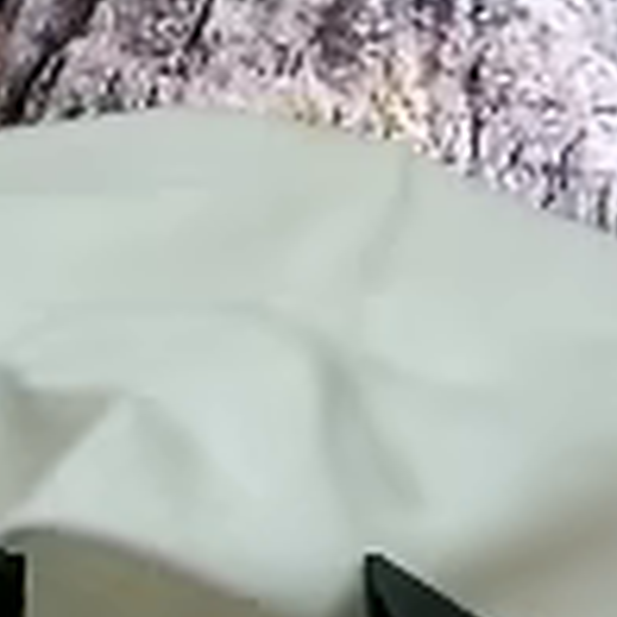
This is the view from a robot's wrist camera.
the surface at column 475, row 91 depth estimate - 0.335 meters.
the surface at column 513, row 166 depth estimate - 0.331 meters.
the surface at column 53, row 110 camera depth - 0.360 meters.
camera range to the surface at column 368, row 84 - 0.341 meters.
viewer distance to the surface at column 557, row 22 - 0.332 meters.
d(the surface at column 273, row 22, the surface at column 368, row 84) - 0.028 meters.
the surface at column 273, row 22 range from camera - 0.348 meters.
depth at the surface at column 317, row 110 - 0.343 meters.
